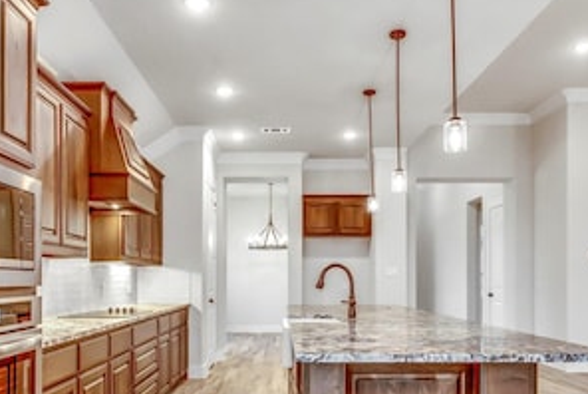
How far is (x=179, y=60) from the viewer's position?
4954mm

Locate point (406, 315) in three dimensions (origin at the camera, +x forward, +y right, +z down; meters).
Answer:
(3.98, 0.79, 0.85)

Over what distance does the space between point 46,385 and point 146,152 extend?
432cm

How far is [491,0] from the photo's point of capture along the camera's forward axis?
4.21m

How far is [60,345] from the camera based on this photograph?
2656mm

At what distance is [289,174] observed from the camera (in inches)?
323

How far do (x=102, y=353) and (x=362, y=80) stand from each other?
344cm

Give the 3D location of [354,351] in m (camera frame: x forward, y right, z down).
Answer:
(1.99, 0.21, 0.55)

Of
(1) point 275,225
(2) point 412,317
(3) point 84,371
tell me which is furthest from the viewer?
(1) point 275,225

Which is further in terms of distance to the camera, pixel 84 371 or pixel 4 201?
pixel 84 371

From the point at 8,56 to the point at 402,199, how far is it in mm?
6235

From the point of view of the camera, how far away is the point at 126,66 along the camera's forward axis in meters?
4.92

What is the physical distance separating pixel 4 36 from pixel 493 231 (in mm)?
7291

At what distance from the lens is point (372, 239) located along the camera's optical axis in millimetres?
8302

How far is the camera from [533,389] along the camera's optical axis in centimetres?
219

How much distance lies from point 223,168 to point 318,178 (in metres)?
1.53

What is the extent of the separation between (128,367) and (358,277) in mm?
5632

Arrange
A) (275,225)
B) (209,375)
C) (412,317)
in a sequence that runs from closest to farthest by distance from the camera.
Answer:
(412,317), (209,375), (275,225)

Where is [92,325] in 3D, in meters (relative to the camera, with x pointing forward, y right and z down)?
(3.38, -1.23, 0.79)

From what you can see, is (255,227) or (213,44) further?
(255,227)

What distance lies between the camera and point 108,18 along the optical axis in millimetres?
4186

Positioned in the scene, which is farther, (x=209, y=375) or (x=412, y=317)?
(x=209, y=375)

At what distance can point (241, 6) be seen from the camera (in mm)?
4073
